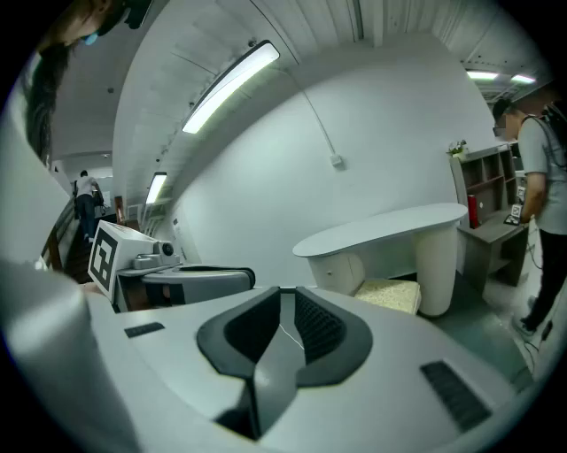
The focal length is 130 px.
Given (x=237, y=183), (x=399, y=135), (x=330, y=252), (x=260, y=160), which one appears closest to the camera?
(x=330, y=252)

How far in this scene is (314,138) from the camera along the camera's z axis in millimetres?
1147

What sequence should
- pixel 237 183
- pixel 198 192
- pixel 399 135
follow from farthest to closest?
pixel 198 192 → pixel 237 183 → pixel 399 135

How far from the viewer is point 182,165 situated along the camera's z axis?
211.0 centimetres

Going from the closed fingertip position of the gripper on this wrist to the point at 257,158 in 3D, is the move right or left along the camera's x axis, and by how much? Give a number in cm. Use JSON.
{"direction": "left", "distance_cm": 32.7}

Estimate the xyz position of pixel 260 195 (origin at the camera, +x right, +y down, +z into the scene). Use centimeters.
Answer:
(-30.7, -32.8, 154.4)

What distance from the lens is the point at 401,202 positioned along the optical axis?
3.087 ft

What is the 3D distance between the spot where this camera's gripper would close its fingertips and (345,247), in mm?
675

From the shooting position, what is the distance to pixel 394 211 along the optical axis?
933 millimetres

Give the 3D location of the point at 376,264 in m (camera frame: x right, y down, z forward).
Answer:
(0.895, 0.408, 1.140)

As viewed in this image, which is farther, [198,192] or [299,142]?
[198,192]

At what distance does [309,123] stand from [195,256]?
10.632 ft

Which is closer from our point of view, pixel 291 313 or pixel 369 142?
pixel 369 142

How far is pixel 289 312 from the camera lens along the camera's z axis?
1.33 metres

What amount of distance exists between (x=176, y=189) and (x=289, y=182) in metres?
2.77

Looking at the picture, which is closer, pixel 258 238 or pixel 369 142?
pixel 369 142

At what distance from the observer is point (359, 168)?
104.6 centimetres

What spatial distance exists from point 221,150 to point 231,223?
1071mm

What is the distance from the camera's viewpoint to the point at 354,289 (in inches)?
32.05

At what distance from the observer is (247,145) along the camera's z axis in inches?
58.12

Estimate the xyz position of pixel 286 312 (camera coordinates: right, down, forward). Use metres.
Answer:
(0.007, 1.005, 1.344)

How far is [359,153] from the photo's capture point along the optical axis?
101.3 centimetres

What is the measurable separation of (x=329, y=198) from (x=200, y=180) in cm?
209.0

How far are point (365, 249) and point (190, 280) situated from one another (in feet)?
4.52

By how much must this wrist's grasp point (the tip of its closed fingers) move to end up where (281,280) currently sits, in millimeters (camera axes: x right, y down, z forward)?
(-56, 695, 1585)

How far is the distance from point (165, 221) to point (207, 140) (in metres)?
3.05

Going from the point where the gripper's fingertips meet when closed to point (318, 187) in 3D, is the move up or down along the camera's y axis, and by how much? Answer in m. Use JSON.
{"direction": "up", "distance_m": 0.405}
